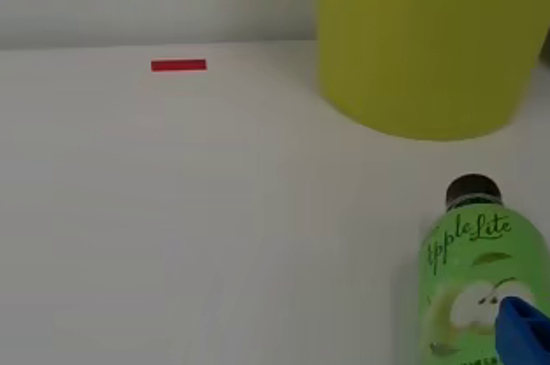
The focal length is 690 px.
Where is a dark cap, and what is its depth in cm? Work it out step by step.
Pixel: (464, 188)
Opposite edges: (446, 193), (497, 186)
Span in the image = √((497 − 446)² + (193 − 186)²) = 51 px
Physical span ≈ 2.7 cm
Distance from the camera = focal length × physical span ÷ span in the image = 690 × 2.7 ÷ 51 = 36.5 cm
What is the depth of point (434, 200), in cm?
43.9
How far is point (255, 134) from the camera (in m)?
0.500
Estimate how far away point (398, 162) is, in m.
0.474
